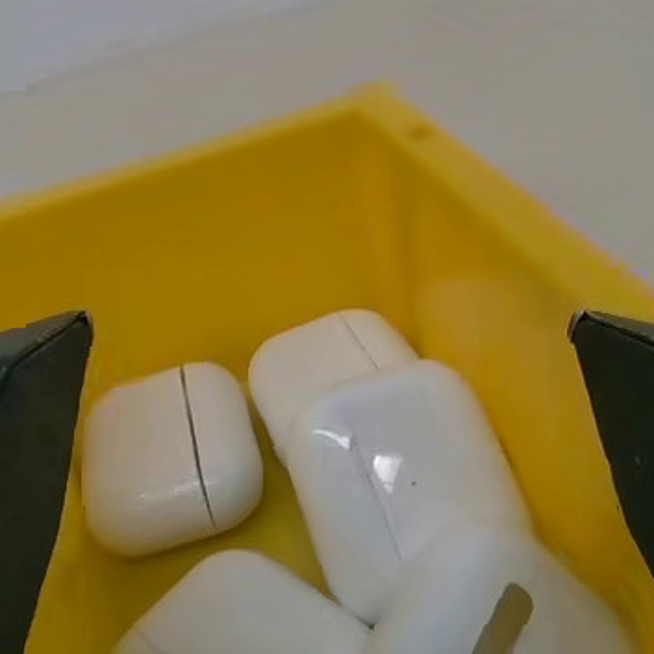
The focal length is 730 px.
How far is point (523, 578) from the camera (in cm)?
12.7
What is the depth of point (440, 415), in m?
0.150
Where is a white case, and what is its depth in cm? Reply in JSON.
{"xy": [239, 636], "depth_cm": 13.2}
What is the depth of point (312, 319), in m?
0.187
